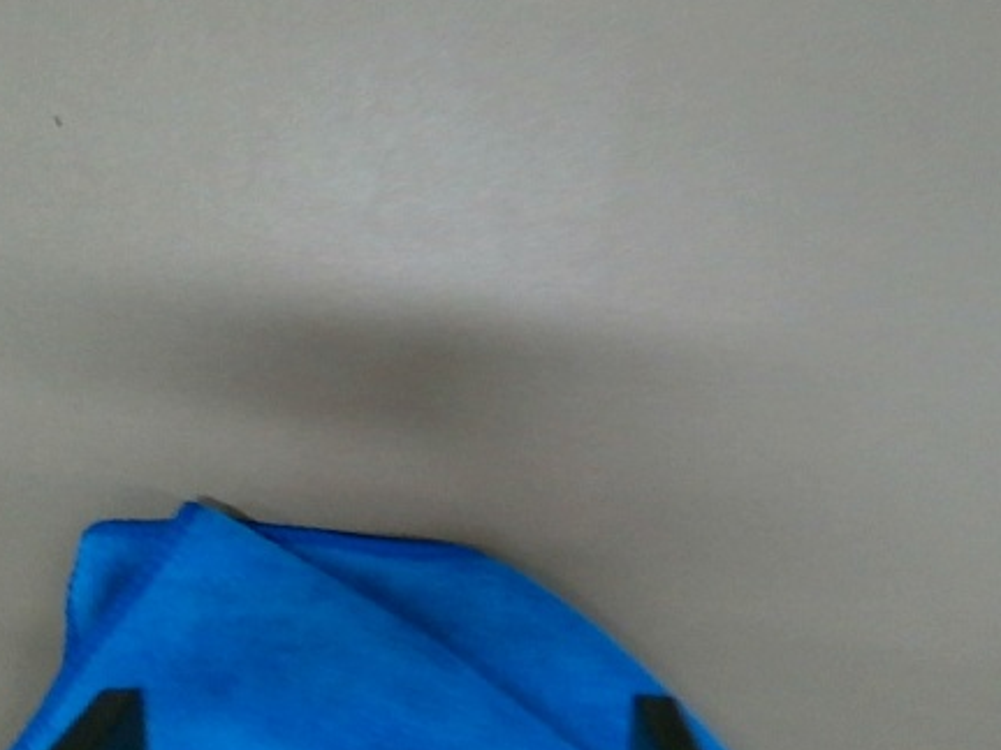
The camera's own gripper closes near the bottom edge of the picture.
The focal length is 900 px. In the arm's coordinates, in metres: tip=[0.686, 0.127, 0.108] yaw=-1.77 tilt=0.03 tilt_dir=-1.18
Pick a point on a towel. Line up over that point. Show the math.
Towel: at (390, 725)
Where the gripper would land: (407, 556)
Gap right in the picture: about -0.006 m
Gap up in the picture: about -0.054 m
Picture right, in the arm's axes = (cos(yaw), sin(yaw)) = (cos(-1.77), sin(-1.77)) = (-0.198, -0.980)
Picture up, in the arm's axes = (-sin(yaw), cos(yaw)) = (0.980, -0.198)
Move = gap right * picture right + gap up * picture up = -0.006 * (-0.198, -0.980) + (-0.054) * (0.980, -0.198) = (-0.052, 0.017) m
Target = tip + move = (0.686, 0.127) + (-0.052, 0.017) = (0.634, 0.144) m
Length of the move = sqrt((-0.052)^2 + 0.017^2) = 0.055 m
Lined up before moving (within 0.02 m)? 0.055 >= 0.02, so no
